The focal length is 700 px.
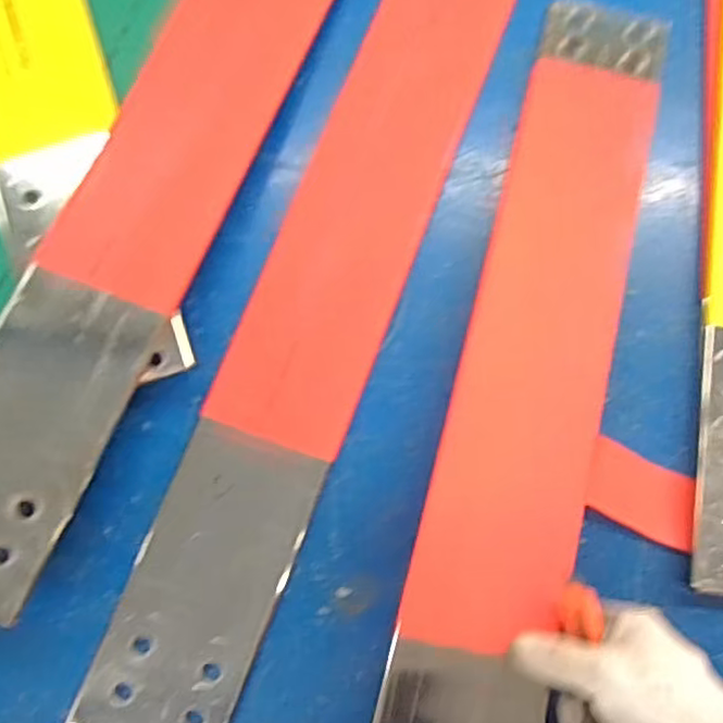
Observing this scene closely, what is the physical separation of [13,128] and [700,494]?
553mm

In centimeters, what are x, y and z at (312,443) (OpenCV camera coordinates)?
(-3.3, 6.0, 48.6)

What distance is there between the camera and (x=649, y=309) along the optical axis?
51.7 centimetres

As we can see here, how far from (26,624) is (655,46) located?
0.63 m

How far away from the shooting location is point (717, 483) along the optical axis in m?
0.45

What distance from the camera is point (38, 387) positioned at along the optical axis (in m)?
0.47

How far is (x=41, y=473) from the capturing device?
44.8 centimetres

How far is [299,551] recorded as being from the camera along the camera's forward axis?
1.519 ft

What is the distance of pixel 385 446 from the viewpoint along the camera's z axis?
19.29 inches

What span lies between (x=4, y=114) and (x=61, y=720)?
0.43 meters

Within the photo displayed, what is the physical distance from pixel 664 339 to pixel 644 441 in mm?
80

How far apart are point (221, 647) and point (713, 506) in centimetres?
34.1

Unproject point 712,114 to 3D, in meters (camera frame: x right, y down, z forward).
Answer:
(0.274, -0.186, 0.560)

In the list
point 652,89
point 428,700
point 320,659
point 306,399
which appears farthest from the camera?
point 652,89

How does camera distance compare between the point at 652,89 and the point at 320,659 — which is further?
the point at 652,89

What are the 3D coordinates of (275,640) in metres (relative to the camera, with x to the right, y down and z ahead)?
(-0.056, 0.185, 0.442)

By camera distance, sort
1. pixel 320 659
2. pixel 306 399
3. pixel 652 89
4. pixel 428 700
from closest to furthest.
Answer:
1. pixel 428 700
2. pixel 320 659
3. pixel 306 399
4. pixel 652 89

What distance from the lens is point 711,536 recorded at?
0.44 meters

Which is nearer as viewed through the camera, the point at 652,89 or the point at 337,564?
the point at 337,564

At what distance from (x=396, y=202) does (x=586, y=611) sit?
0.33 m

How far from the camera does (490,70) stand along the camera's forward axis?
1.944ft

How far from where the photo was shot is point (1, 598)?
41.5cm

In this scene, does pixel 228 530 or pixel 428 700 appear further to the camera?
pixel 228 530
